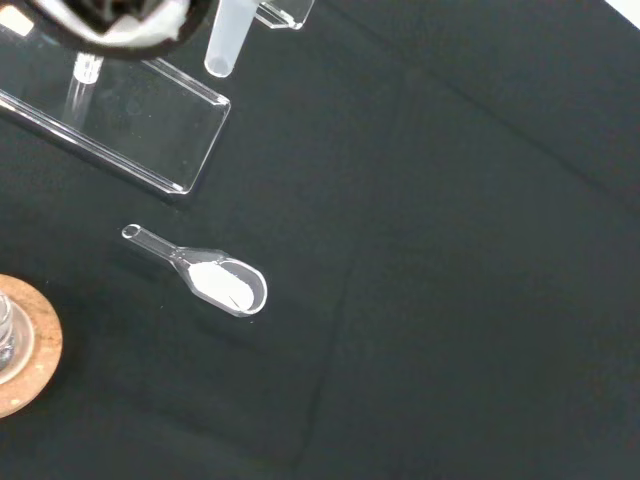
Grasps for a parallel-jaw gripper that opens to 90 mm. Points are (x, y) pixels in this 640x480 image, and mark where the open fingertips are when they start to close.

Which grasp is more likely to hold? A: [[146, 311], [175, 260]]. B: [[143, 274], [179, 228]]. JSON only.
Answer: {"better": "B", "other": "finger_hits_object"}

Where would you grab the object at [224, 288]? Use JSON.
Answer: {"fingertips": [[154, 280], [183, 232]]}

